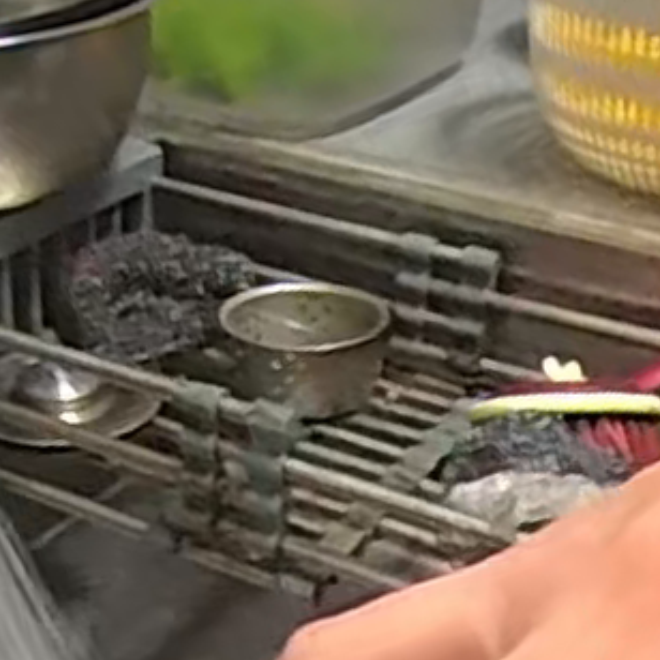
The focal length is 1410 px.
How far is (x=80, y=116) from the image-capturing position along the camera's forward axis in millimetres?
631

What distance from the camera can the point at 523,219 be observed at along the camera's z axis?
64.4cm

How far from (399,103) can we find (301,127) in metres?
0.075

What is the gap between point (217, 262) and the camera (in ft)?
2.187

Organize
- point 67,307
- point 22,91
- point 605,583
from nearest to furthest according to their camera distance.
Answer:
point 605,583
point 22,91
point 67,307

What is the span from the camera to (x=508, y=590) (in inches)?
7.65

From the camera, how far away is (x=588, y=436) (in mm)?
530

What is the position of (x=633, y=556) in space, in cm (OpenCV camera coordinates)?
(4.0, 3.0, 18.6)

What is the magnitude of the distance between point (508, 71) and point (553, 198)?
0.675 ft

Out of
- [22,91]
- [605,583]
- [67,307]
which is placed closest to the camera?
[605,583]

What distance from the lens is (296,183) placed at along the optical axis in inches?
26.88

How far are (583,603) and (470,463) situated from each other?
34.7 cm

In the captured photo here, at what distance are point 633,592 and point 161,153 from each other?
0.546 m

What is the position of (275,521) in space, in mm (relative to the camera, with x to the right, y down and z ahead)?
(-19, 68, 496)

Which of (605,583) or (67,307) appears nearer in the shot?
(605,583)

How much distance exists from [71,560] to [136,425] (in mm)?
138

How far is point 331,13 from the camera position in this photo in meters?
0.782

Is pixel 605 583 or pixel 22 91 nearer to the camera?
pixel 605 583

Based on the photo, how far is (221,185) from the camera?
0.692 meters

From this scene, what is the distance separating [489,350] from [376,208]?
0.278 feet

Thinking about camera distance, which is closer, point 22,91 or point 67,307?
point 22,91

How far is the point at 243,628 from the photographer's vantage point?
25.16 inches

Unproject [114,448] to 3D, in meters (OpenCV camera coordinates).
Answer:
(-0.082, 0.045, 0.530)
